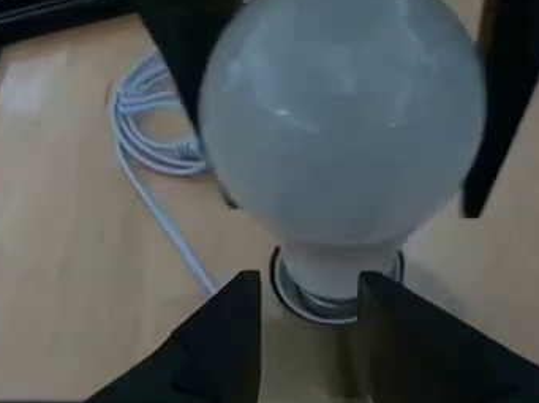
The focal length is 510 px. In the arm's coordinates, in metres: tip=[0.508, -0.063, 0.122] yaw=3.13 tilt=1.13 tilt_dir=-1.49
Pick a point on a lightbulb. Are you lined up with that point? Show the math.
Lightbulb: at (342, 90)
Going straight down, the gripper lands at: (307, 292)
Error right in the picture ≈ 0.012 m
Error up in the picture ≈ 0.010 m
Picture right, in the arm's axes = (cos(yaw), sin(yaw)) = (cos(3.13), sin(3.13)) = (-1.000, 0.012)
Picture up, in the arm's axes = (-sin(yaw), cos(yaw)) = (-0.012, -1.000)
Move = error right × picture right + error up × picture up = 0.012 × (-1.000, 0.012) + 0.010 × (-0.012, -1.000) = (-0.012, -0.010) m
New position = tip + move = (0.508, -0.063) + (-0.012, -0.010) = (0.496, -0.073) m
Distance to move = √((-0.012)² + (-0.010)²) = 0.016 m
Lined up (within 0.02 m)? 0.016 < 0.02, so yes
